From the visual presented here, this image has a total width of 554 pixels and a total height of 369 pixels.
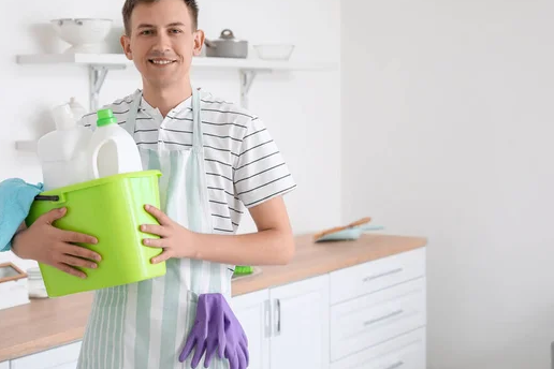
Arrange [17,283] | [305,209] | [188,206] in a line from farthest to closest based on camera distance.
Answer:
[305,209] > [17,283] > [188,206]

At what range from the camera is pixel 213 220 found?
1.66 m

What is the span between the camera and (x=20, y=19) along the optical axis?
2.76 m

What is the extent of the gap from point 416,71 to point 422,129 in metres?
0.27

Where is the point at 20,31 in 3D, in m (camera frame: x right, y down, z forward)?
(-0.79, -0.47, 2.76)

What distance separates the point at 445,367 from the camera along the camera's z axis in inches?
165

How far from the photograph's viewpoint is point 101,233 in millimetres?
1451

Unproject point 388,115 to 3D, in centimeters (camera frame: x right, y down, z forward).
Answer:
(53, -33, 428)

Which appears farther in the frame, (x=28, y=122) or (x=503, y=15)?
(x=503, y=15)

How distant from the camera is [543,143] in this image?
3837 millimetres

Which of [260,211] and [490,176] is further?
[490,176]

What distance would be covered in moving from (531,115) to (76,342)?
2391 mm

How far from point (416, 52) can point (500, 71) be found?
1.40 feet

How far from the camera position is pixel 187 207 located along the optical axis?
1633mm

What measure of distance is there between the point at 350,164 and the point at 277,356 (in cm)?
160

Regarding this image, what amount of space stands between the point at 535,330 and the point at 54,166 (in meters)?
2.92

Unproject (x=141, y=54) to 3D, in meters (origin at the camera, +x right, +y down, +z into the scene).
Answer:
(-0.24, -0.23, 1.60)

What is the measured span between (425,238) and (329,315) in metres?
0.78

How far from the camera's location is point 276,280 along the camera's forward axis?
2.96 metres

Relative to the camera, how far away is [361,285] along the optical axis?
3.43m

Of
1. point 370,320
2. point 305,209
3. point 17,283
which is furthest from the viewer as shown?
point 305,209

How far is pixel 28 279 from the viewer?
8.62 feet

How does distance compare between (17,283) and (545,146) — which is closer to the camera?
(17,283)
